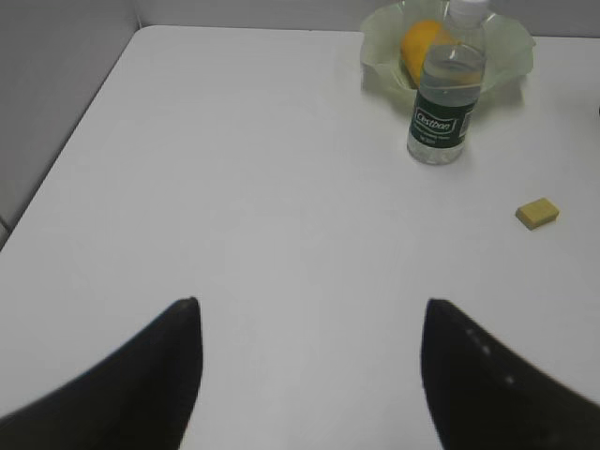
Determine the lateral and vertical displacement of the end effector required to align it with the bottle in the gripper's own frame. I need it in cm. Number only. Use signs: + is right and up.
13.3, 1.9
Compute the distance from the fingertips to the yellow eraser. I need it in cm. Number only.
38.5
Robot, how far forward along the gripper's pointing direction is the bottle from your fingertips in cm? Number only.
34.0
